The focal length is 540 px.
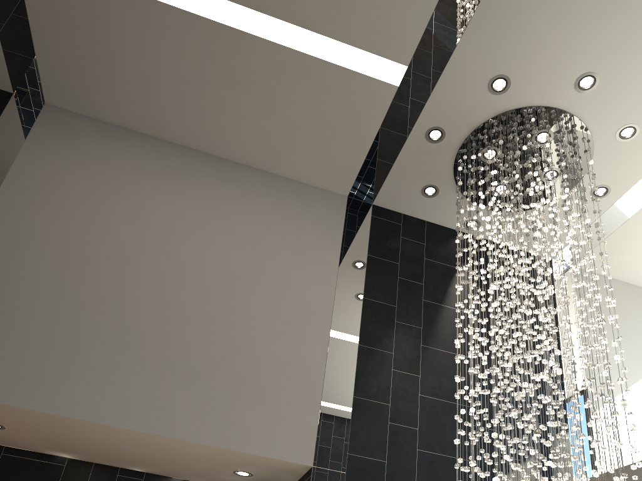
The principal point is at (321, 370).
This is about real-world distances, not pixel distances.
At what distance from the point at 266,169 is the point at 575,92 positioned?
3.03 m

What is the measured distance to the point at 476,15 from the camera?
422 centimetres

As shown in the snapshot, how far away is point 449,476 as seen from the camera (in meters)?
4.95

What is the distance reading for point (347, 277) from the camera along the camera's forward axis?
5.57 m

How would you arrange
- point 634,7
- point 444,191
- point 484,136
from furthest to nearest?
point 444,191, point 484,136, point 634,7

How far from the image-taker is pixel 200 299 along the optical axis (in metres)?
4.99

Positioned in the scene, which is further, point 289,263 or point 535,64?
point 289,263

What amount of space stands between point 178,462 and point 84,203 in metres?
2.58

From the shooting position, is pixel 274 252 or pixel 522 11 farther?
pixel 274 252

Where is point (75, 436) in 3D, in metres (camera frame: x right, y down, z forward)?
(-2.11, 0.57, 4.65)

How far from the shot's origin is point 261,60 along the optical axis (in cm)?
475

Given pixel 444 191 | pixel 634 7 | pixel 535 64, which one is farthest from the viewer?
pixel 444 191

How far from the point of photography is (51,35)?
477 centimetres

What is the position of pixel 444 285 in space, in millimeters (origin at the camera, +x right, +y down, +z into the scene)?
(1344, -921, 5896)

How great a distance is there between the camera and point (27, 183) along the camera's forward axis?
4982mm

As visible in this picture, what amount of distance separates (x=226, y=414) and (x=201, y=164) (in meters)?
2.78

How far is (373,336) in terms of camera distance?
5362mm

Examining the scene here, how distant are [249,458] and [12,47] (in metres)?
4.30

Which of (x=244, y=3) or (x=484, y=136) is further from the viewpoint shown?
(x=484, y=136)

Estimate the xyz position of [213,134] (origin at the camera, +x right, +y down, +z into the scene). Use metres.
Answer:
(-1.10, -2.41, 5.52)

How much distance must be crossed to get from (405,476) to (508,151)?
3.15 meters

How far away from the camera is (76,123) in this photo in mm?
5421

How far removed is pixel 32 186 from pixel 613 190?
5.69 meters
